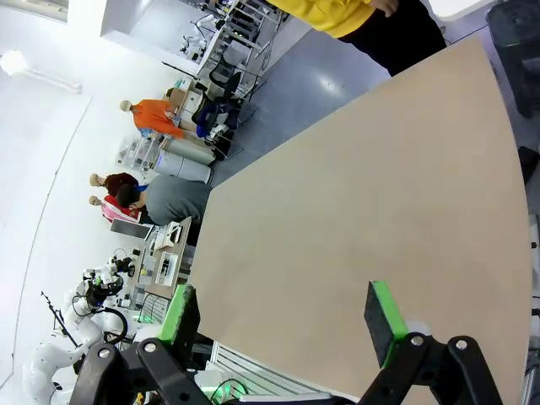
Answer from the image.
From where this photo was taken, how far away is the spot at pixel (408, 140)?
0.485 m
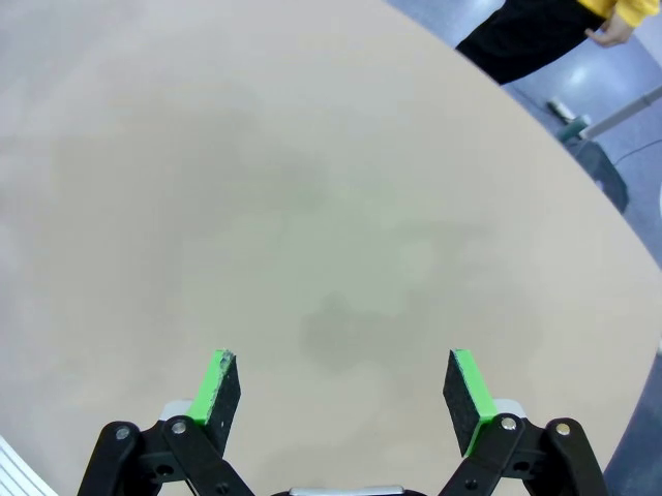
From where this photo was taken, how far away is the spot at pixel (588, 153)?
0.888 m
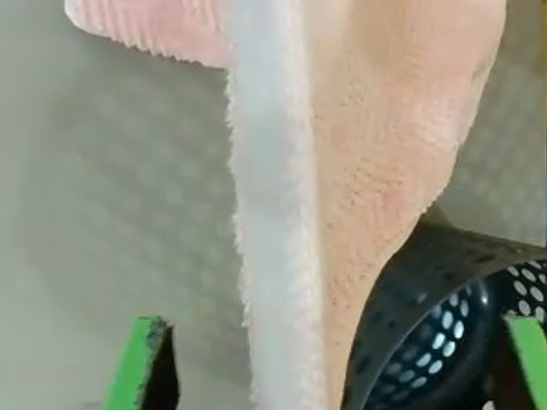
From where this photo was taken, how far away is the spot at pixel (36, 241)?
0.475 m
